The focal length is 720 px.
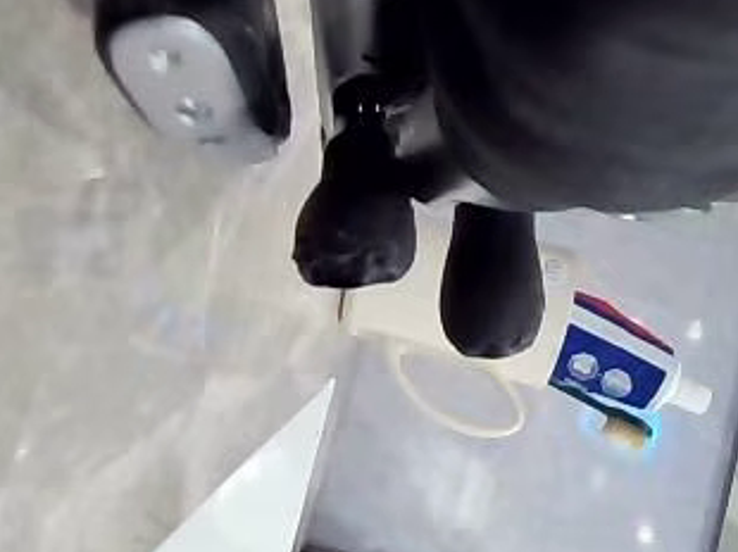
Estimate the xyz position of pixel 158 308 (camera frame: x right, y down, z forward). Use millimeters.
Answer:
(-42, 6, 154)

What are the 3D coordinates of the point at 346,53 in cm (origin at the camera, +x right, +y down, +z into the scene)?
(-0.4, -3.7, 11.6)

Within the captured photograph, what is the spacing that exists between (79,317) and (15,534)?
0.039 m

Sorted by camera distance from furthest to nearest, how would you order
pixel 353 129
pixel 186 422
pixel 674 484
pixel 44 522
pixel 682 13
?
pixel 674 484, pixel 186 422, pixel 44 522, pixel 353 129, pixel 682 13

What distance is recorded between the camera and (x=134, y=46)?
0.093 m

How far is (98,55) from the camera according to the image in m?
0.099

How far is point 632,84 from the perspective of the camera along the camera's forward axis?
0.181 feet

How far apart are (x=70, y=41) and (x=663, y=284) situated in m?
0.516

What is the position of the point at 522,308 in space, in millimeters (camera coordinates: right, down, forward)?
(25, 5, 115)

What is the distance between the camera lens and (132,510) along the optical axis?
0.180 m

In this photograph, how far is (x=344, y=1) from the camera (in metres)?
0.107

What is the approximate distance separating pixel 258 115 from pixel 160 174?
0.096 ft

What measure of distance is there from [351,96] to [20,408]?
0.071 m

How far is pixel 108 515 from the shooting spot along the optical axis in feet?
0.555

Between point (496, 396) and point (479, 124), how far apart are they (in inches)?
19.91

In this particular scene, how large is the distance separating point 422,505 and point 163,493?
1.315ft

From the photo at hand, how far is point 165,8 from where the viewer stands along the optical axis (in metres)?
0.089

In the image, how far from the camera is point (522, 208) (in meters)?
0.085

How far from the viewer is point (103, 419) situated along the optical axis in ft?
0.496

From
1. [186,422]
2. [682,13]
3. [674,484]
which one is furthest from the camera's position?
[674,484]

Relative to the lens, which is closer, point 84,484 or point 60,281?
point 60,281

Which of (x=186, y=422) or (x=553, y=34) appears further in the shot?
(x=186, y=422)

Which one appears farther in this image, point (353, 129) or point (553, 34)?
point (353, 129)
